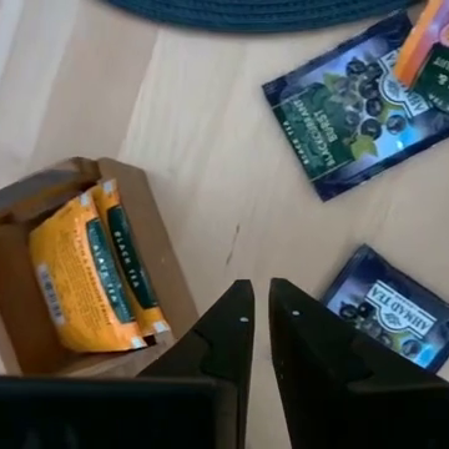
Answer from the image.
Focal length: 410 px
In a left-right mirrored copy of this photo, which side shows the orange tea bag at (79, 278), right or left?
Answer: Right.
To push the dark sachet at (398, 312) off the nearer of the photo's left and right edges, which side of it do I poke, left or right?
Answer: Left.
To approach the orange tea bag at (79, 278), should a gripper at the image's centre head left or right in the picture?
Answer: Left.
